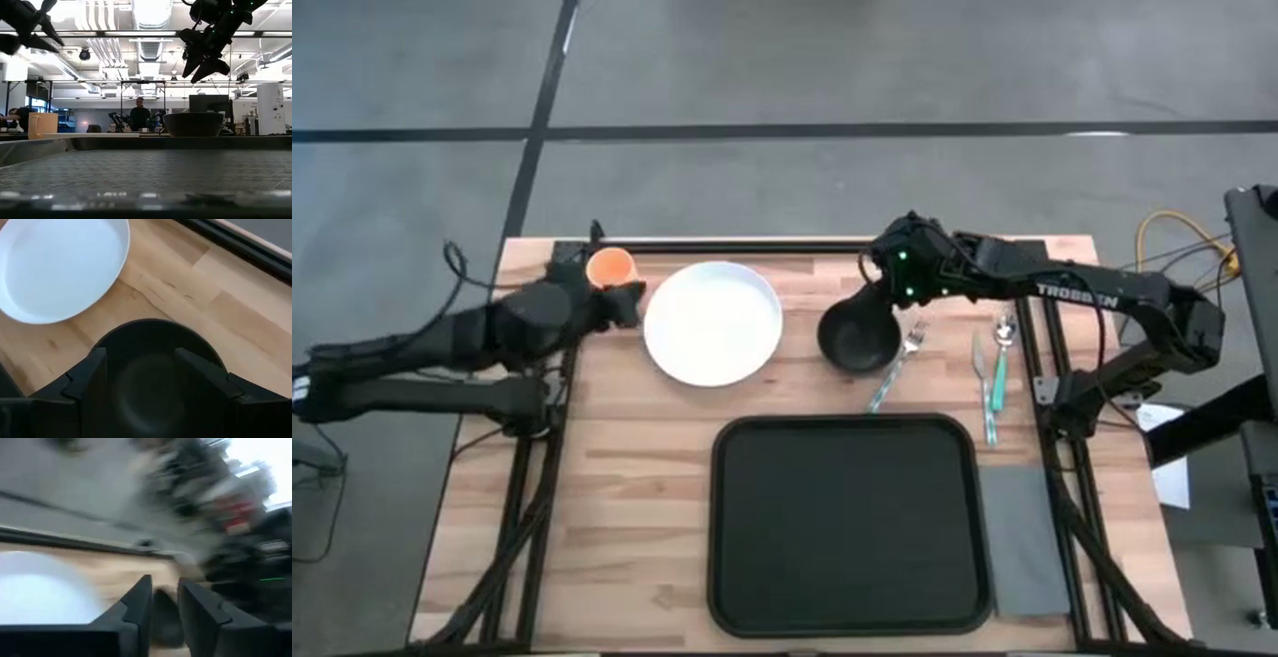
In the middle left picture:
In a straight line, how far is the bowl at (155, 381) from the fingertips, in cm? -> 15.1
